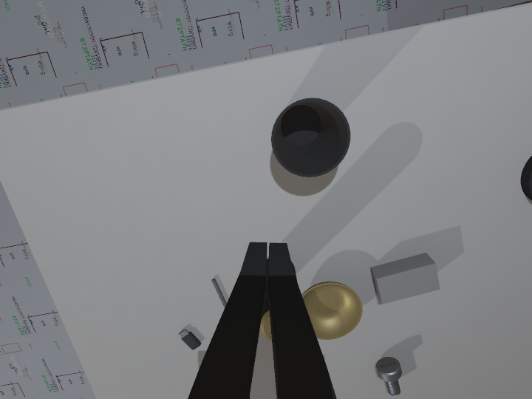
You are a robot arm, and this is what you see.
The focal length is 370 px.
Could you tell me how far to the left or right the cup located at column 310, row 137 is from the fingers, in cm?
5.1 centimeters right to line up with the cup located at column 310, row 137.

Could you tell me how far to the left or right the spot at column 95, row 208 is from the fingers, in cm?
24.9 centimeters left to line up with the spot at column 95, row 208.

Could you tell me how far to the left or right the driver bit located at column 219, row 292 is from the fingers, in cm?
8.0 centimeters left to line up with the driver bit located at column 219, row 292.

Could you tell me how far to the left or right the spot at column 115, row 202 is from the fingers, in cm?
22.0 centimeters left to line up with the spot at column 115, row 202.

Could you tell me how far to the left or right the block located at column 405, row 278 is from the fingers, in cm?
19.3 centimeters right to line up with the block located at column 405, row 278.

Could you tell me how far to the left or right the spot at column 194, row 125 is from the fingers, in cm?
10.3 centimeters left to line up with the spot at column 194, row 125.

